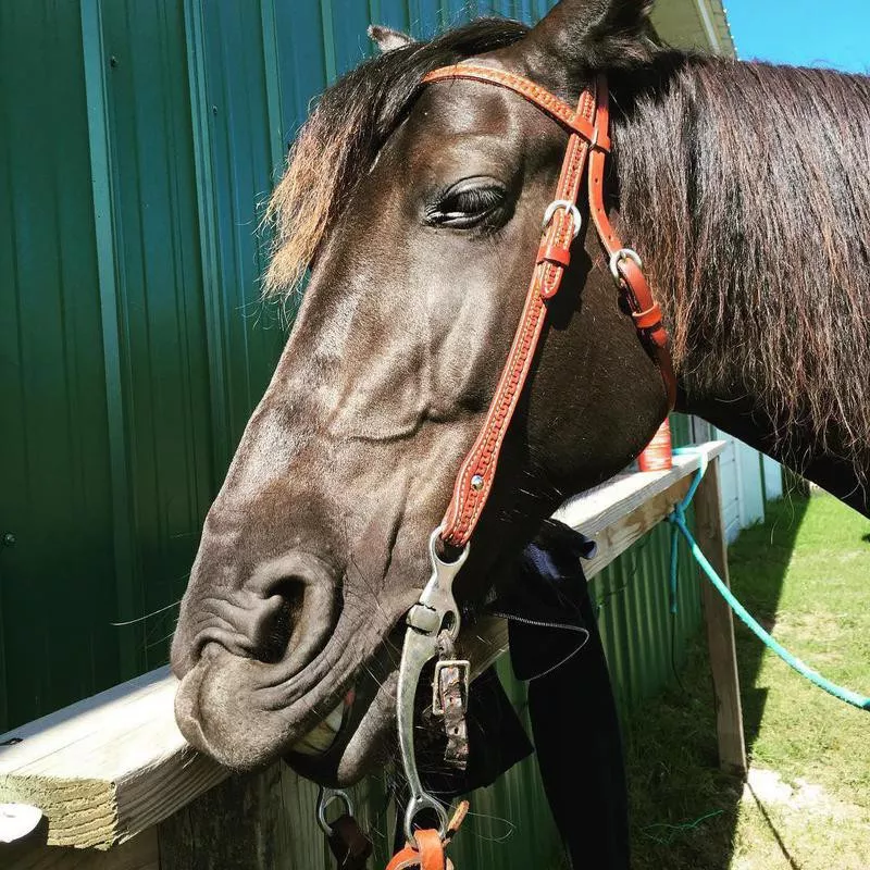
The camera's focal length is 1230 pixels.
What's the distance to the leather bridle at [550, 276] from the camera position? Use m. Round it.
0.80 meters.
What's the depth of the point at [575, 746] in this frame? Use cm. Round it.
115 centimeters.
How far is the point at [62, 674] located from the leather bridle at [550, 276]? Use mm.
485 millimeters.
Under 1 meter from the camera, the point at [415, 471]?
Yes.
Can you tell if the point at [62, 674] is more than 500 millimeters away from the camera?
Yes.
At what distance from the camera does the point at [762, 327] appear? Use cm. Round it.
85 centimeters.
